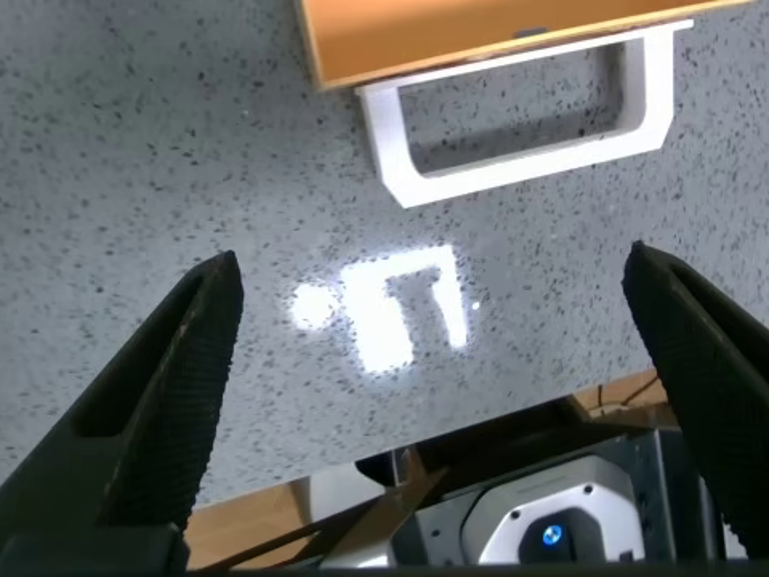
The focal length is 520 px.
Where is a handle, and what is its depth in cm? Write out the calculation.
Pixel: (418, 189)
Opposite edges: (373, 148), (672, 84)
Size in the image = √((672 − 373)² + (148 − 84)²) = 306 px
Actual size ≈ 14.6 cm
Depth = focal length × actual size ÷ size in the image = 520 × 14.6 ÷ 306 = 24.8 cm
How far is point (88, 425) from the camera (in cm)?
7.4
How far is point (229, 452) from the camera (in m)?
0.29
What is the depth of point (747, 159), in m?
0.30
